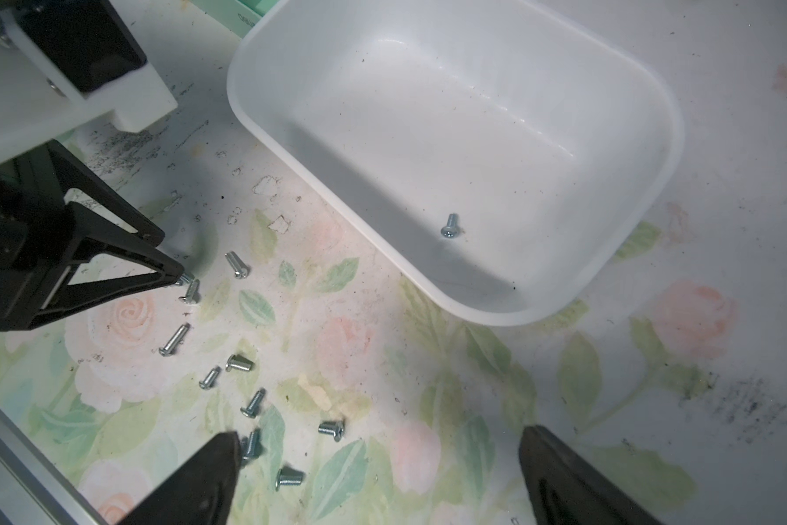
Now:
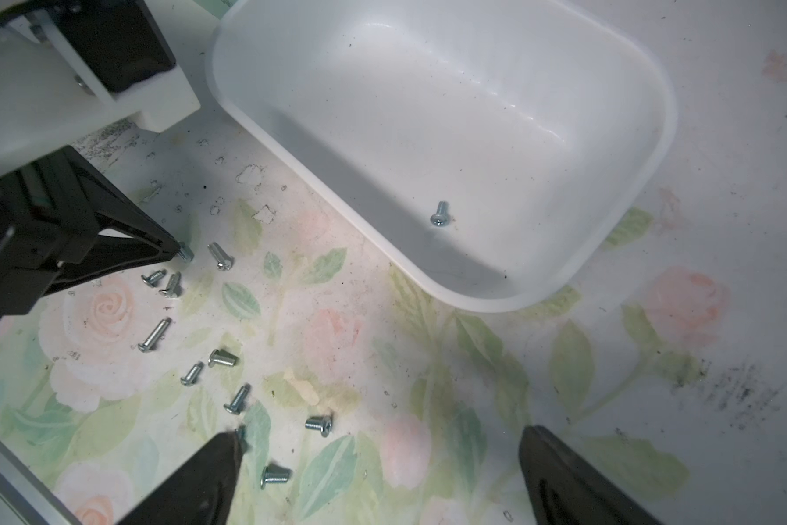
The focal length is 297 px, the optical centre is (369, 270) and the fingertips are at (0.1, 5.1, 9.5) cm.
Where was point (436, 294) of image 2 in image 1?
[445, 305]
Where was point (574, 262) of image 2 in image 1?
[583, 275]
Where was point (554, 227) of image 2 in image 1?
[562, 240]
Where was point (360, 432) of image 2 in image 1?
[371, 437]
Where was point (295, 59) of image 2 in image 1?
[310, 74]
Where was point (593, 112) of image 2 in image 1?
[601, 128]
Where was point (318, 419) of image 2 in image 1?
[331, 424]
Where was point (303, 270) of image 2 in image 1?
[316, 279]
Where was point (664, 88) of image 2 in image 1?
[671, 109]
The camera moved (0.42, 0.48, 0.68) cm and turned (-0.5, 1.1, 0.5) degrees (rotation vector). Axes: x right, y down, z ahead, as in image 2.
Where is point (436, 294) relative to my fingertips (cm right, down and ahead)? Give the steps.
In image 1: (445, 305)
Lens distortion: small, but non-square pixels can throw off triangulation
Depth ≈ 13.7 cm
Right of the camera = (x − centre x) × depth / focal length = (436 − 369) × 13.7 / 297 = 3.1 cm
Down from the camera = (y − centre y) × depth / focal length = (294 − 270) × 13.7 / 297 = 1.1 cm
From the fingertips = (right, down, depth) − fingertips = (3.1, 1.1, 13.7) − (0.1, 5.1, 9.5) = (3.0, -4.0, 4.2) cm
Between the fingers? no
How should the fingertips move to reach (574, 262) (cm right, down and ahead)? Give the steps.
In image 1: (583, 275)
Lens distortion: small, but non-square pixels can throw off triangulation
Depth ≈ 13.4 cm
Right of the camera = (x − centre x) × depth / focal length = (574 − 369) × 13.4 / 297 = 9.2 cm
Down from the camera = (y − centre y) × depth / focal length = (262 − 270) × 13.4 / 297 = -0.4 cm
From the fingertips = (right, down, depth) − fingertips = (9.2, -0.4, 13.4) − (0.1, 5.1, 9.5) = (9.1, -5.5, 3.9) cm
Between the fingers? no
